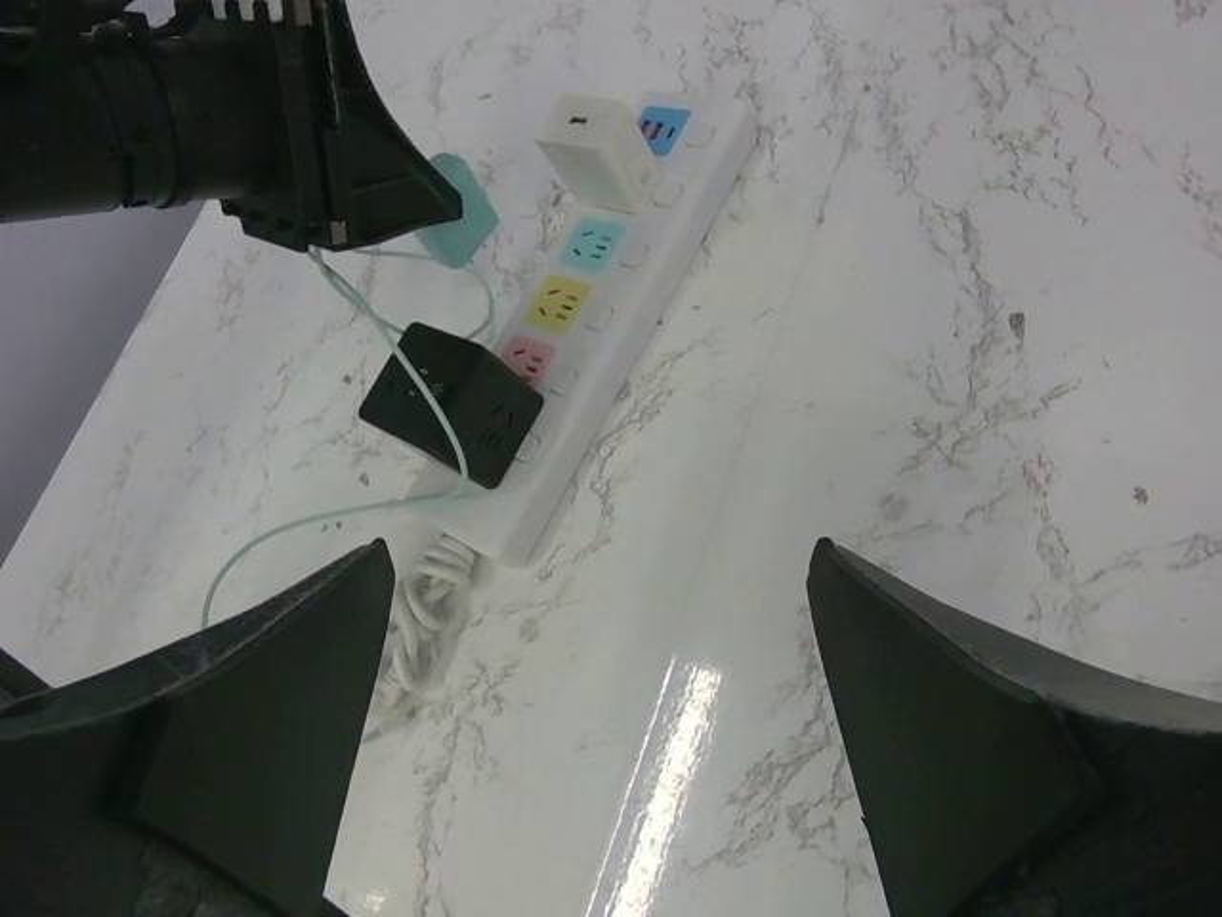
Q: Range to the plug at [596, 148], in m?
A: That's 0.387 m.
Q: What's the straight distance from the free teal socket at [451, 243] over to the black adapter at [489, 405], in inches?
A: Around 3.8 in.
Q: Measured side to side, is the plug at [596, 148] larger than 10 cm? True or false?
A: False
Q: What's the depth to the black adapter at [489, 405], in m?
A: Around 0.376 m.
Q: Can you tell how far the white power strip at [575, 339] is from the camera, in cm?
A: About 41.8 cm.
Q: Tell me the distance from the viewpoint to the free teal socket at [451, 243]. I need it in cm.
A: Maybe 40.1 cm.
